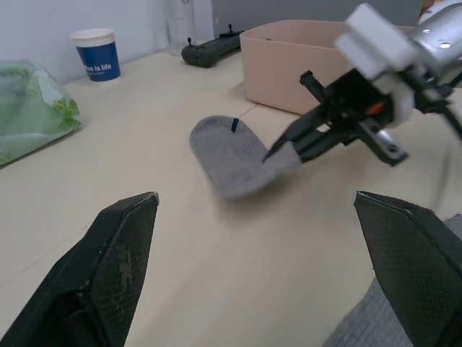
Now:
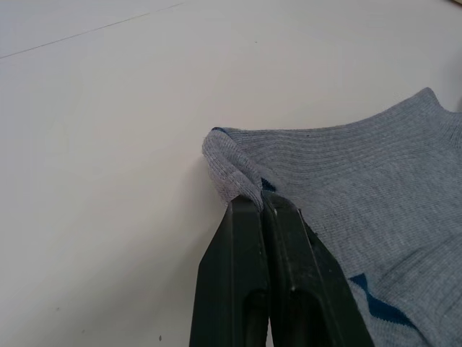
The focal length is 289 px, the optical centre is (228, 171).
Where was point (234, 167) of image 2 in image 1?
moved
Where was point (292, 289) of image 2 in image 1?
on the gripper
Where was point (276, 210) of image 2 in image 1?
on the gripper
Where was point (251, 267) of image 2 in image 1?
on the gripper
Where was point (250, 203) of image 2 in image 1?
on the gripper
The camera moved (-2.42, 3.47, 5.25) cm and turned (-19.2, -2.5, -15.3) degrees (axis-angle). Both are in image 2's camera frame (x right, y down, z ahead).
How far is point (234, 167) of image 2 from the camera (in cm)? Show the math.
Same point in image 1: it moved, so can't triangulate
Depth ≈ 9.6 cm
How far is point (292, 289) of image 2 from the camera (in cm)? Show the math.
Same point in image 1: it moves with the camera, so can't triangulate
Depth ≈ 5.7 cm
